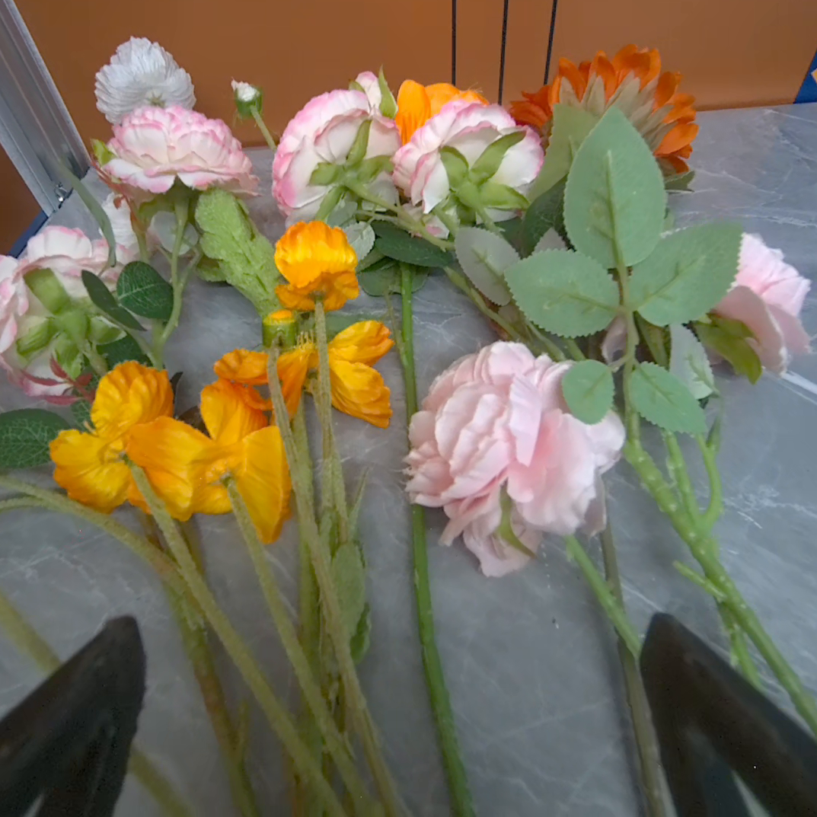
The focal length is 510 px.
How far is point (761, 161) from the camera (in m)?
0.330
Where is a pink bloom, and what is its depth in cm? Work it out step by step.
Pixel: (496, 438)
Opposite edges: (450, 367), (569, 534)
Apparent size = √((569 − 450)² + (534 − 367)²) = 205 px
True size ≈ 6.4 cm
Depth = focal length × true size / apparent size = 510 × 6.4 / 205 = 15.9 cm
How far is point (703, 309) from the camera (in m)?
0.182
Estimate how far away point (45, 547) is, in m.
0.200
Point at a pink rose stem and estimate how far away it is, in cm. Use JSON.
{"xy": [425, 610], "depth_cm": 16.6}
